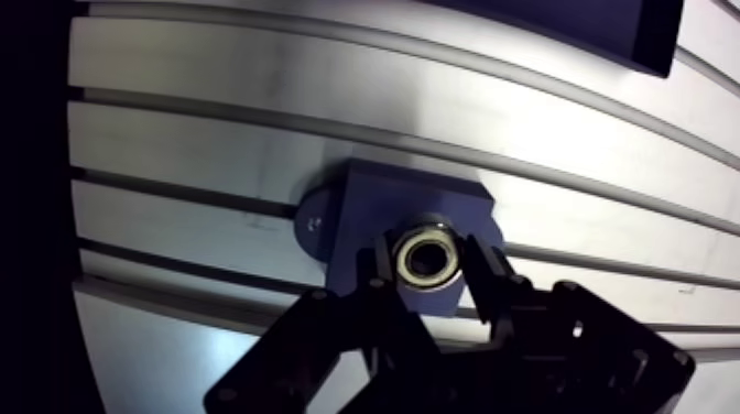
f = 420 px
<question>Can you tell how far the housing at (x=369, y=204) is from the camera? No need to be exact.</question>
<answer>approximately 20 cm</answer>
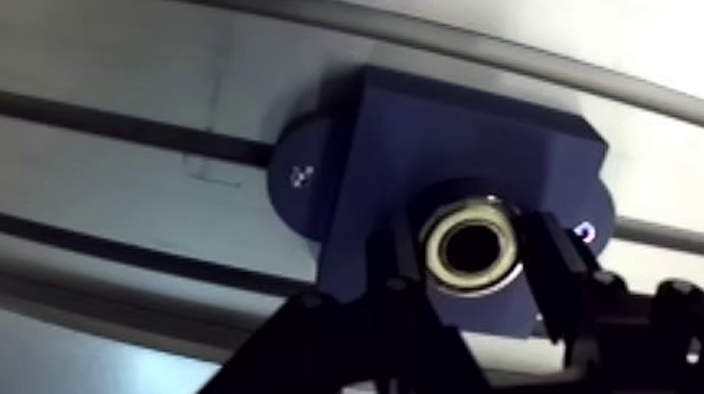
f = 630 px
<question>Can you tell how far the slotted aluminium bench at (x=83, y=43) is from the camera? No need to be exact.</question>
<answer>approximately 18 cm</answer>
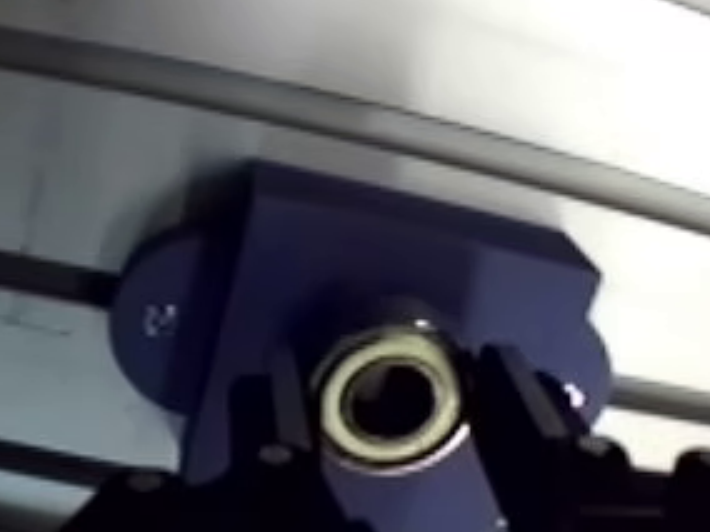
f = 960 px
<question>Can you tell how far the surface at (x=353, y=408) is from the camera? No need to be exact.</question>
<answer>approximately 18 cm</answer>
